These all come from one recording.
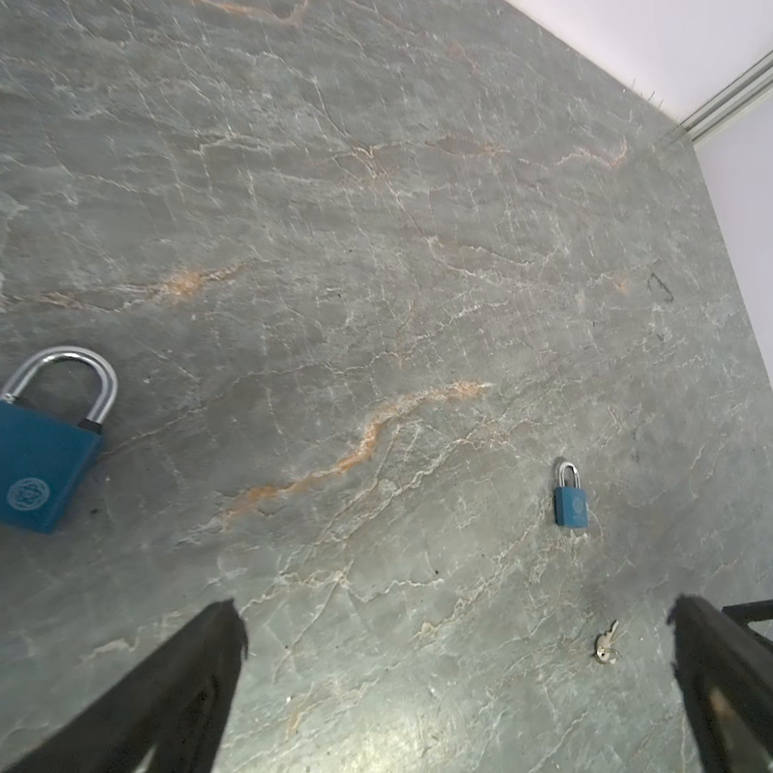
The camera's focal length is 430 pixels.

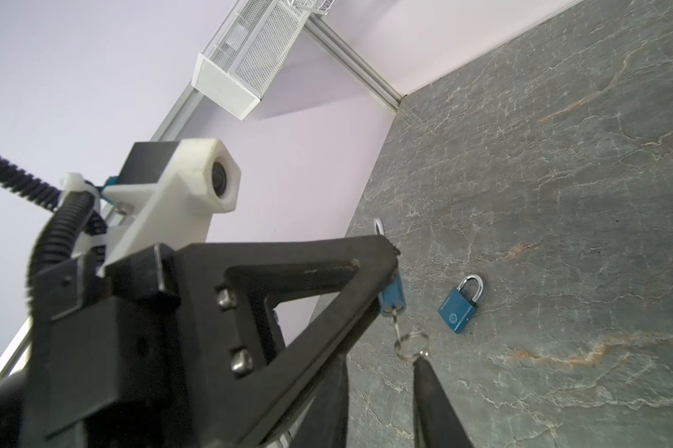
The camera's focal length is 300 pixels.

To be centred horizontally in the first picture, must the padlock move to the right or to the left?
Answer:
Right.
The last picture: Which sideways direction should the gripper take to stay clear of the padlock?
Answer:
Left.
